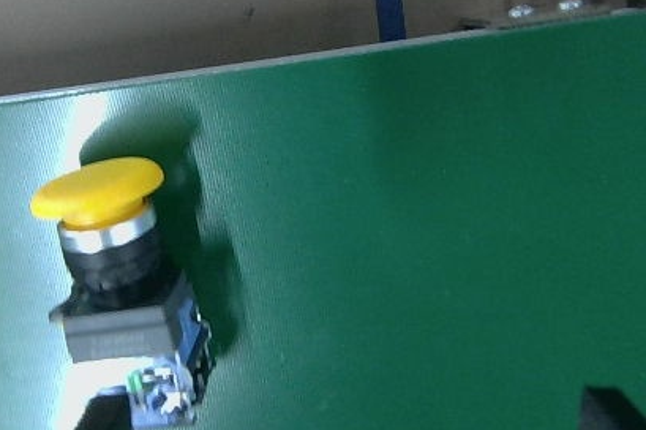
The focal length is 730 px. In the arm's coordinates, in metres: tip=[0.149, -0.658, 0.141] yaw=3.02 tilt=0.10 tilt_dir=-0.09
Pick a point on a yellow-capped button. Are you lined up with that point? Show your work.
Yellow-capped button: at (98, 196)
Spot straight below the gripper: (359, 294)
Gap right in the image: about -0.073 m
Gap up in the image: about 0.037 m
Image right, in the arm's axes = (cos(yaw), sin(yaw)) = (cos(3.02), sin(3.02)) = (-0.993, 0.121)
Image up, in the arm's axes = (-sin(yaw), cos(yaw)) = (-0.121, -0.993)
Move = gap right * image right + gap up * image up = -0.073 * (-0.993, 0.121) + 0.037 * (-0.121, -0.993) = (0.068, -0.046) m
Goal = tip + move = (0.149, -0.658) + (0.068, -0.046) = (0.217, -0.704) m
Length of the move = sqrt(0.068^2 + (-0.046)^2) = 0.082 m
Lined up (within 0.02 m)? 0.082 >= 0.02, so no
